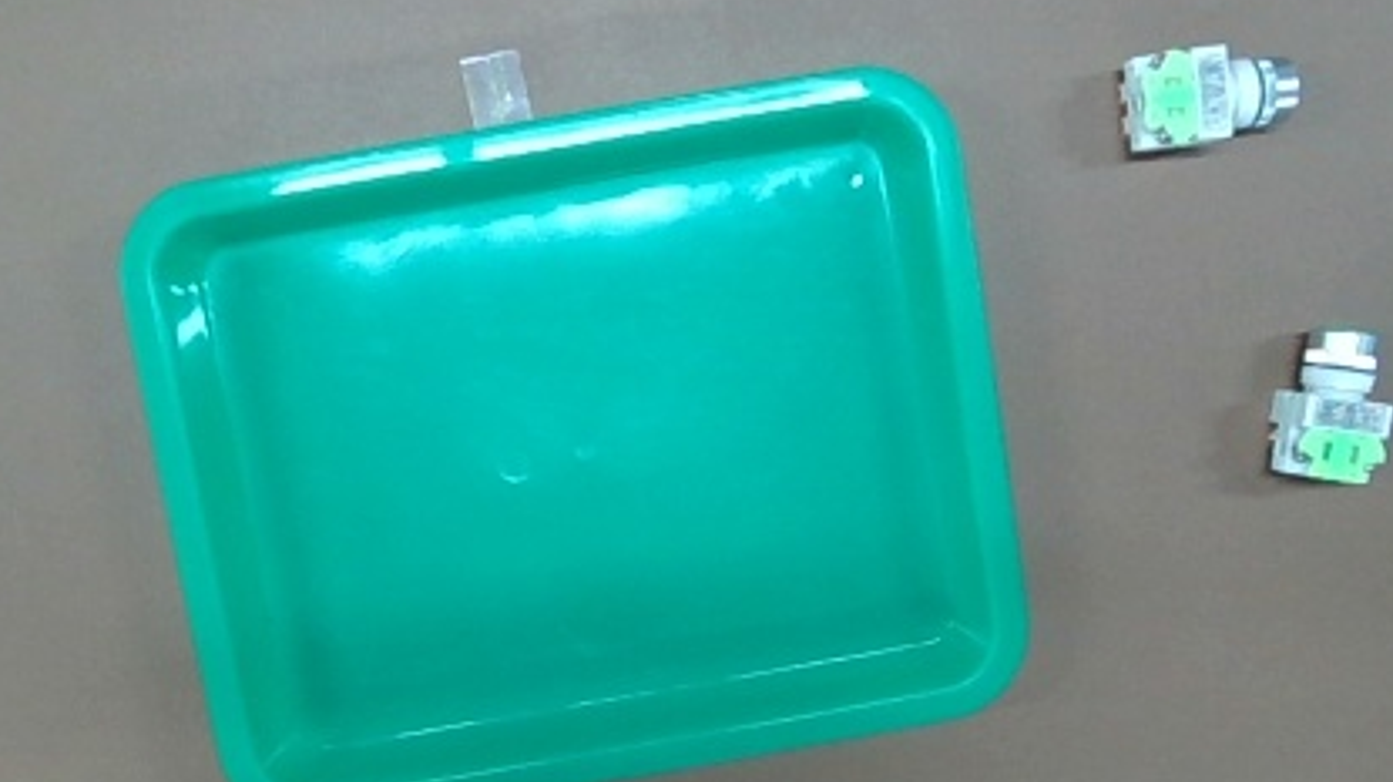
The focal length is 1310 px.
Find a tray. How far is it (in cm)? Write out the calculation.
Pixel: (579, 431)
Endpoints: (172, 519), (992, 378)
Apparent span = √((992 − 172)² + (519 − 378)²) = 832 px
Actual span ≈ 32.8 cm
Distance from the camera = focal length × actual span / apparent span = 1310 × 32.8 / 832 = 51.6 cm
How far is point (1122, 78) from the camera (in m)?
0.535
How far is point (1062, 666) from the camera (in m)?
0.565
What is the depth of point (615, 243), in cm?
53.4
